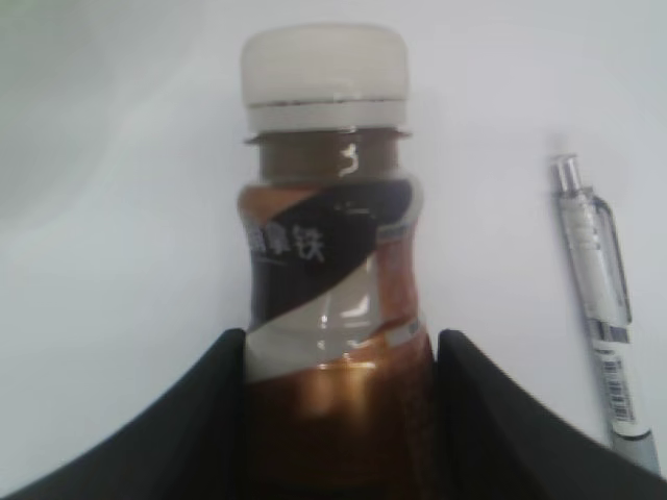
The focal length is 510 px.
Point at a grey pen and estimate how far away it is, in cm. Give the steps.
Location: (587, 216)
Endpoints: (587, 319), (630, 310)
Size in the image = √((630 − 587)² + (319 − 310)²) = 44 px
True size ≈ 1.4 cm
Distance = focal length × true size ÷ size in the image = 510 × 1.4 ÷ 44 = 16.2 cm
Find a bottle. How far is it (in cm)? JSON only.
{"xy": [339, 354], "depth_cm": 9.4}
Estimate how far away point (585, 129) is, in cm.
16.9
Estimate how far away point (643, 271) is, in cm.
17.4
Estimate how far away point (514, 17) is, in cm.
16.4
